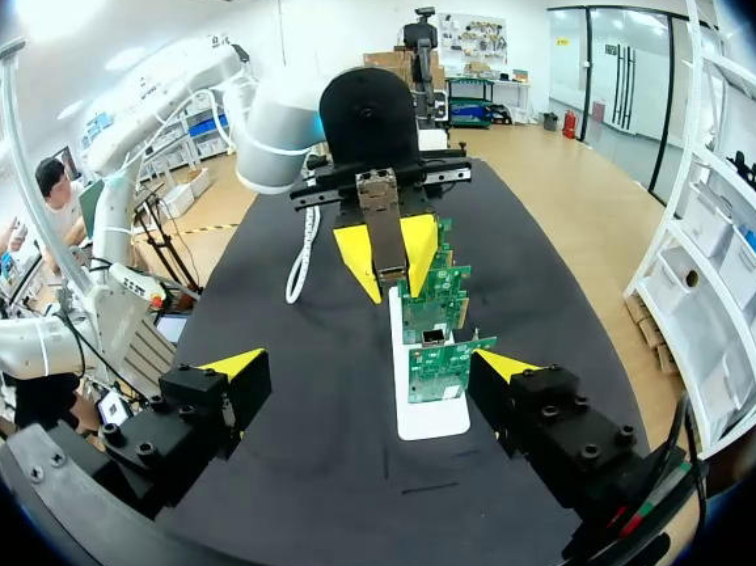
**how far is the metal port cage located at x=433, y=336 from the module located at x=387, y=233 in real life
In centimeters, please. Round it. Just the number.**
10

